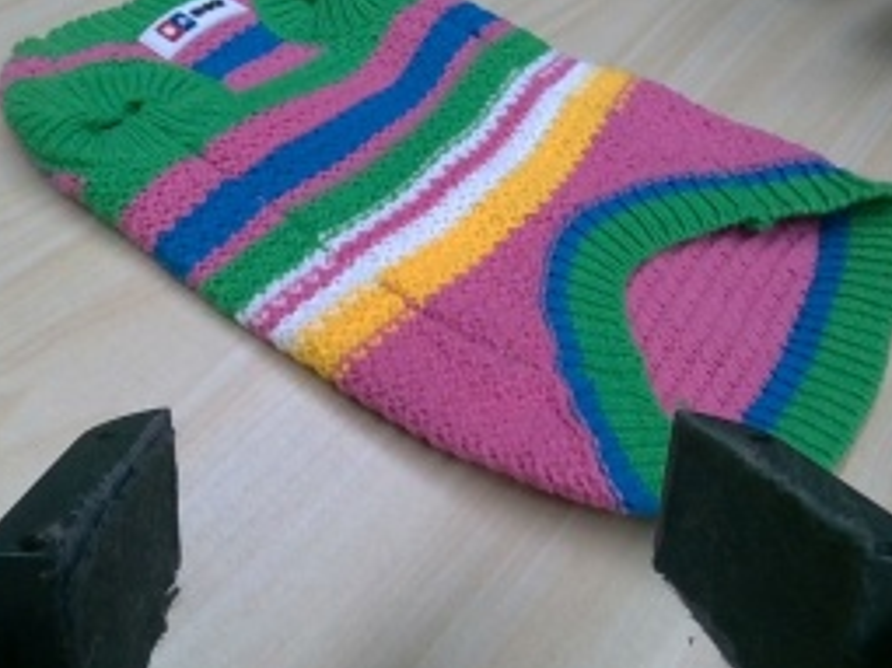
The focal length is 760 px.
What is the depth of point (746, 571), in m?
0.09
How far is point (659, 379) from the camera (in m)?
0.19
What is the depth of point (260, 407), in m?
0.18
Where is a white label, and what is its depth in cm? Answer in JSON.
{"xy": [169, 29], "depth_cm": 25.3}
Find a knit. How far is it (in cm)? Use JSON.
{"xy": [550, 260], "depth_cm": 20.7}
